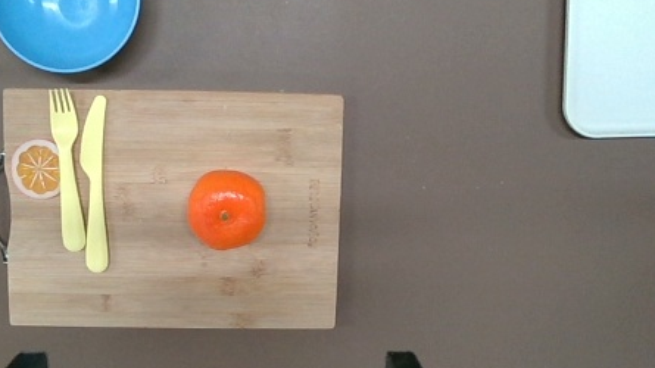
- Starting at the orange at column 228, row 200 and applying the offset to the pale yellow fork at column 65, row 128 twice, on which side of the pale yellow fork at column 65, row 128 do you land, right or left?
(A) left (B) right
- (A) left
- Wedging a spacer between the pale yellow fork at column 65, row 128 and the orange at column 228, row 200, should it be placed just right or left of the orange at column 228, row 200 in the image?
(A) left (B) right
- (A) left
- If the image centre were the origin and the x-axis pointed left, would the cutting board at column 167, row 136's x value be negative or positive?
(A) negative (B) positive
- (B) positive
